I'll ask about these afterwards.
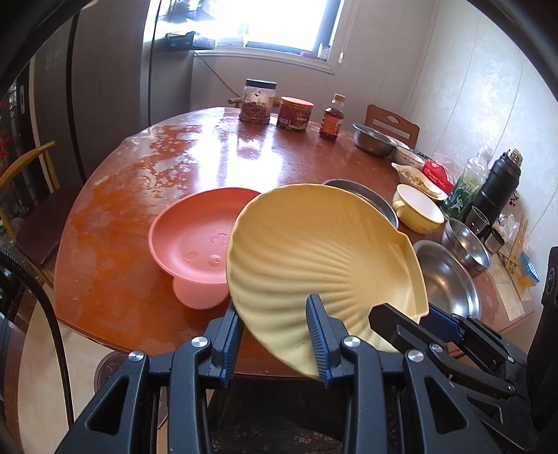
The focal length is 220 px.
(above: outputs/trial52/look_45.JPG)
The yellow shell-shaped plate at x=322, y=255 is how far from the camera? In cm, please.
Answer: Maybe 16 cm.
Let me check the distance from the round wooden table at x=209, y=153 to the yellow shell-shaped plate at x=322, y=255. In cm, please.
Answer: It comes to 34 cm.
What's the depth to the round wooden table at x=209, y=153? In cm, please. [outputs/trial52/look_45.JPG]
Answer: That's 40 cm.
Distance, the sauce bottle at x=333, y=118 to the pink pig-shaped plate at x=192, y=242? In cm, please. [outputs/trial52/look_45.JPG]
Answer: Approximately 56 cm.
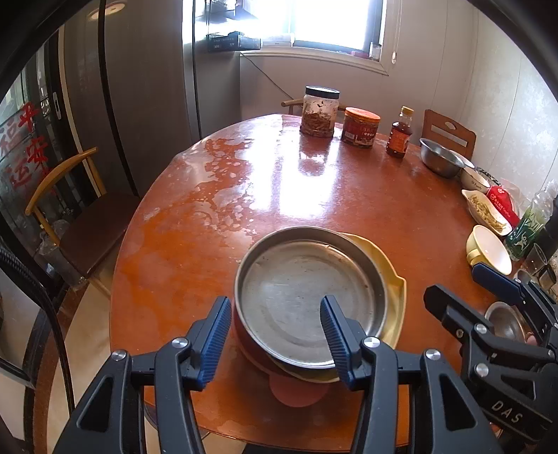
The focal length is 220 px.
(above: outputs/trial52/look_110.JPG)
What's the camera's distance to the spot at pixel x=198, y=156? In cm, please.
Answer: Approximately 44 cm.
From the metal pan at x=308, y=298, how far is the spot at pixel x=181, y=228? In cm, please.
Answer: Roughly 20 cm in a straight line.
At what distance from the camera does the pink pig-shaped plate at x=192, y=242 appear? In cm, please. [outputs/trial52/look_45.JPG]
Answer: 22 cm from the camera.
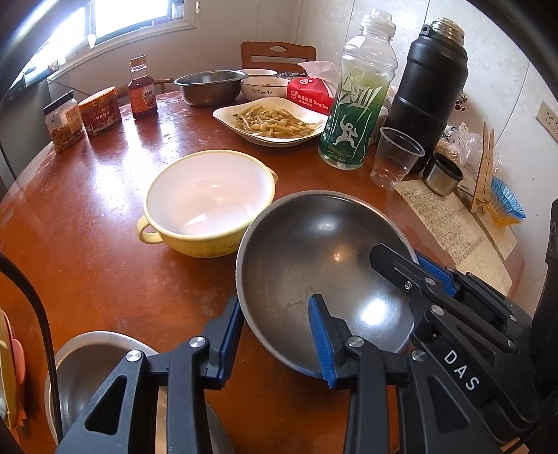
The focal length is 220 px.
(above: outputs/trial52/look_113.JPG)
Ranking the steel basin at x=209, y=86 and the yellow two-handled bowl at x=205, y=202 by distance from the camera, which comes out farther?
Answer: The steel basin sits farther back.
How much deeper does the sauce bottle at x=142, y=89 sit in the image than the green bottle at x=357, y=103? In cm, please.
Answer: The gap is 11 cm.
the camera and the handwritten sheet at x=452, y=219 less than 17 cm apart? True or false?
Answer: false
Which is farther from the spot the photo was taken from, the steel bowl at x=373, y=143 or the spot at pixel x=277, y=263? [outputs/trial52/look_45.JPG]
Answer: The steel bowl at x=373, y=143, it's more distant.
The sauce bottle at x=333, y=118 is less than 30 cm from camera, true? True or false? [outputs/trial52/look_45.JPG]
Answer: false
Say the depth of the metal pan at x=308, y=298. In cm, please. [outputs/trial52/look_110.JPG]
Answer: Looks like 19 cm.
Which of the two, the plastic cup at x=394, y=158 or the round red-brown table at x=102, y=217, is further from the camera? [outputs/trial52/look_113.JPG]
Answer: It's the plastic cup.
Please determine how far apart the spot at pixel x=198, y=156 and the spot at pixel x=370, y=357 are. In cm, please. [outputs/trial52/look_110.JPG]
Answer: About 48 cm, straight-line.
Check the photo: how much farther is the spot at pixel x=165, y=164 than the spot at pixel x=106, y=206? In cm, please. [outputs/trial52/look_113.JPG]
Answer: Approximately 6 cm.
